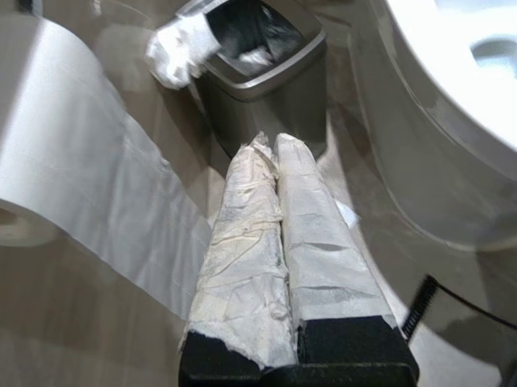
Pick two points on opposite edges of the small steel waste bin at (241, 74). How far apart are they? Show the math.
Actual span ≈ 20.4 cm
Endpoints: (196, 87), (325, 53)
Apparent span = √((325 - 196)² + (87 - 53)²) = 133 px
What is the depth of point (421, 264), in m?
0.732
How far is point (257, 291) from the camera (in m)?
0.084
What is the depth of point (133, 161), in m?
0.289
